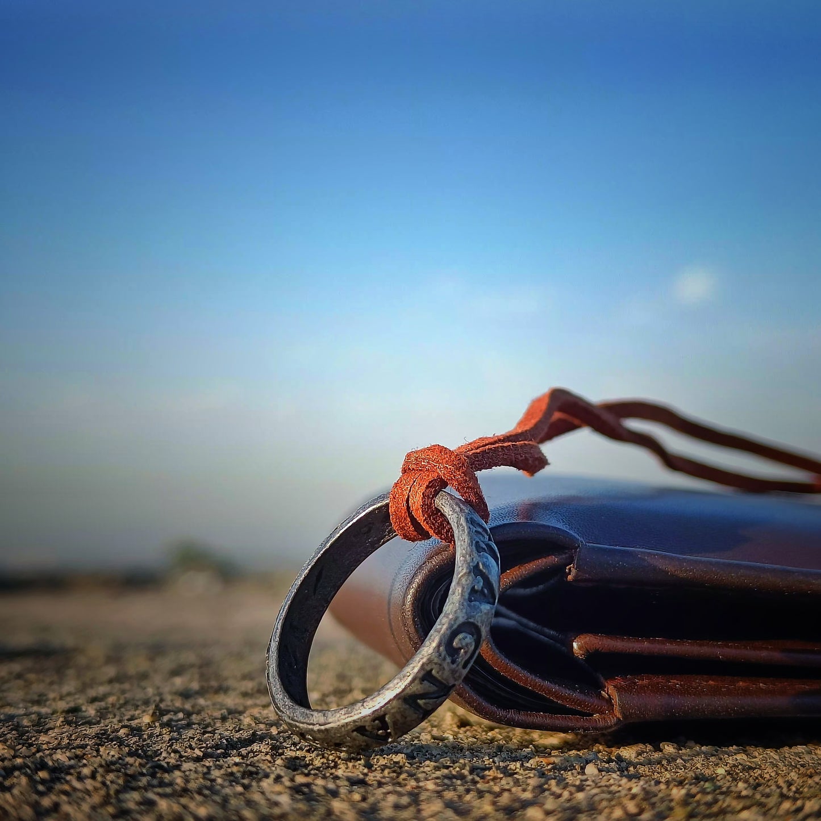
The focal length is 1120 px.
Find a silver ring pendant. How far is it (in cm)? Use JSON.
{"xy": [426, 661], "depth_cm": 8.0}
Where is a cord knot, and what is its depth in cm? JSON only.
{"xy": [426, 489], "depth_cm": 9.3}
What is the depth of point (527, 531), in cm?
9.2
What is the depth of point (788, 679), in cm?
9.6
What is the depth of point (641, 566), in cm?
9.3
